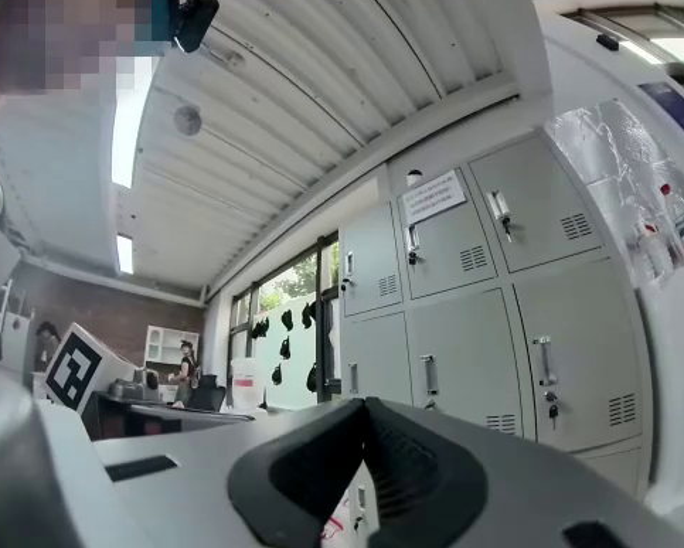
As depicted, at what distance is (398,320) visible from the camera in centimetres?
64.6

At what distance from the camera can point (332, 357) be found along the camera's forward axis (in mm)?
1796

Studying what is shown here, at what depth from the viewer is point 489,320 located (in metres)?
0.452

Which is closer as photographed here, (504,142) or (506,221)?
(506,221)

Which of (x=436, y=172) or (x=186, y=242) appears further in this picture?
(x=186, y=242)

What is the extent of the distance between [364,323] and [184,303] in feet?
15.895

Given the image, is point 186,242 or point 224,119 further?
point 186,242

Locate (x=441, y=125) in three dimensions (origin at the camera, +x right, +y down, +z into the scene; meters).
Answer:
(0.670, -1.082, 1.270)

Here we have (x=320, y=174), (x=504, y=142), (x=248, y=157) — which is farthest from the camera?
(x=320, y=174)

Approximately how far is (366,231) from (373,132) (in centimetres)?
121.0

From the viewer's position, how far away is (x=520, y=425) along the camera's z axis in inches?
12.37

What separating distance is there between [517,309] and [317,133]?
1.816 m

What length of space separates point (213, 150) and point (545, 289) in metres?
2.340

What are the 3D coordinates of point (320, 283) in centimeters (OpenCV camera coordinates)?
(-21.3, 9.7, 213.2)

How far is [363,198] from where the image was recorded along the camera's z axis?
1.854 m

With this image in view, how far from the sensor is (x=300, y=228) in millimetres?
2256

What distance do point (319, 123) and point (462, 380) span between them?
1868mm

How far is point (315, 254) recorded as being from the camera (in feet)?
8.328

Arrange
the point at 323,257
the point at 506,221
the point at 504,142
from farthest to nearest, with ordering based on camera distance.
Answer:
1. the point at 323,257
2. the point at 504,142
3. the point at 506,221

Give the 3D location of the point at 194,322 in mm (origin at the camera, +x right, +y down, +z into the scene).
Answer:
(-3197, 968, 4136)

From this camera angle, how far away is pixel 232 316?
154.14 inches

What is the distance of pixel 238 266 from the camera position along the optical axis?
10.660 feet

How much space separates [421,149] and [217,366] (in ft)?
14.045
